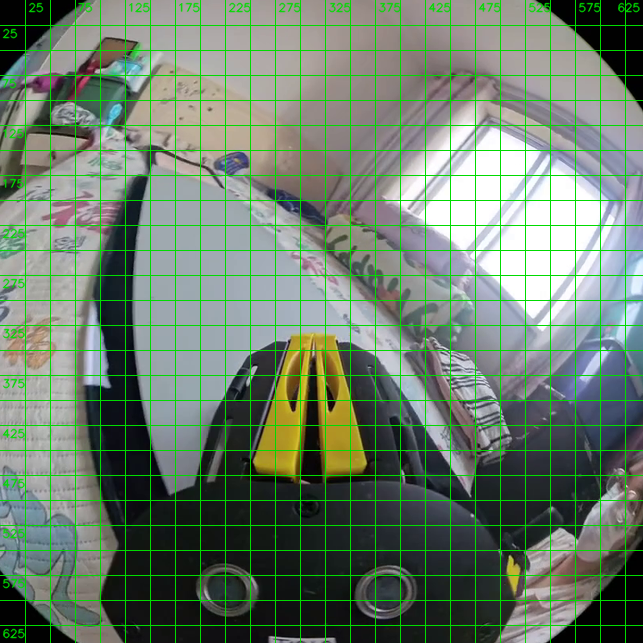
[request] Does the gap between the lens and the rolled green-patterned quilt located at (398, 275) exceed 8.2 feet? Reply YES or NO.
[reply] NO
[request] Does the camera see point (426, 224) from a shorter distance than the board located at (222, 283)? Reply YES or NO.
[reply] NO
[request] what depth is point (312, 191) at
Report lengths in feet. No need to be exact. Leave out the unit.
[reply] 10
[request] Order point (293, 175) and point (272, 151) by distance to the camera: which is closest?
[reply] point (272, 151)
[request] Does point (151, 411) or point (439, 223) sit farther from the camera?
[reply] point (439, 223)
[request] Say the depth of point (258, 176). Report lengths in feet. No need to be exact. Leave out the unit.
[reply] 9
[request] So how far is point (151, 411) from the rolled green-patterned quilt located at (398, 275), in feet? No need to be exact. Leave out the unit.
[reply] 5
